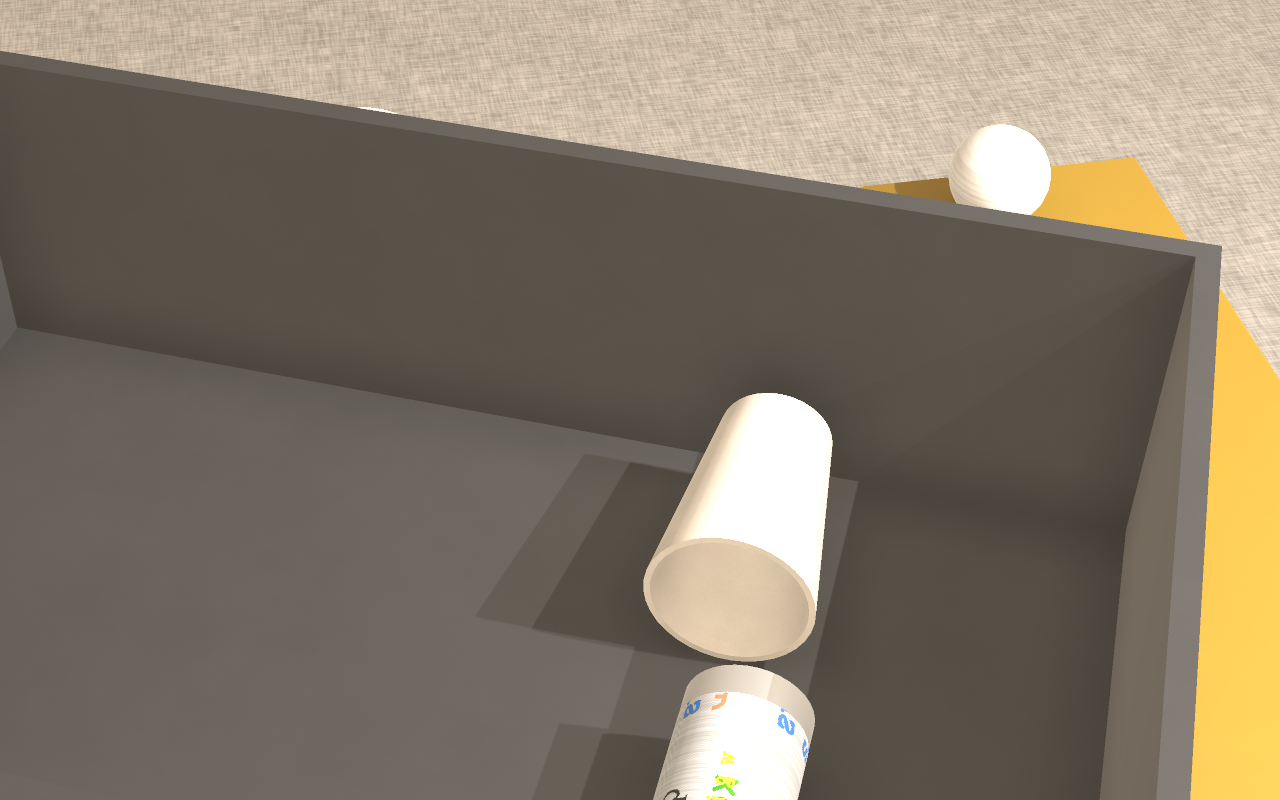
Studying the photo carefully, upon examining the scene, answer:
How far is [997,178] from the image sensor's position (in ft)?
3.735

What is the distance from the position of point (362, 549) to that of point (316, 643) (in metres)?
0.061

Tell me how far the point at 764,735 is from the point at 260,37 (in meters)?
2.043

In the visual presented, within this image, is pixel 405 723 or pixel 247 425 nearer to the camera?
pixel 405 723

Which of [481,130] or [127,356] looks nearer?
[481,130]

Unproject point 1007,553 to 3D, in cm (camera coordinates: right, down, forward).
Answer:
(17.4, 7.3, 98.2)

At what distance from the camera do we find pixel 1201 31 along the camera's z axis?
9.060 ft

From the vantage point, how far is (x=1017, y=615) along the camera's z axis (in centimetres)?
95.3

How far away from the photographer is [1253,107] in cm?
262.9

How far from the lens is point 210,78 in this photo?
2628 millimetres

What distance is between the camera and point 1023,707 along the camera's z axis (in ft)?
2.993

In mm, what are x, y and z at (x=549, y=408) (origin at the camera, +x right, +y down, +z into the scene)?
(-45, 4, 1034)

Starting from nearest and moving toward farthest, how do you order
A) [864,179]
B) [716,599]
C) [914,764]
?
[914,764] < [716,599] < [864,179]

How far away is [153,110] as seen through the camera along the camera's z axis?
0.969 meters

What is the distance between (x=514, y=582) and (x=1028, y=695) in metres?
0.239

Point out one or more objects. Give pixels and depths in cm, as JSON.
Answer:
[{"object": "ball", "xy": [1000, 170], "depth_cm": 113.8}]

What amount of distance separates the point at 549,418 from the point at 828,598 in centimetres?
17.6

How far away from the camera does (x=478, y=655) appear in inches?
36.53
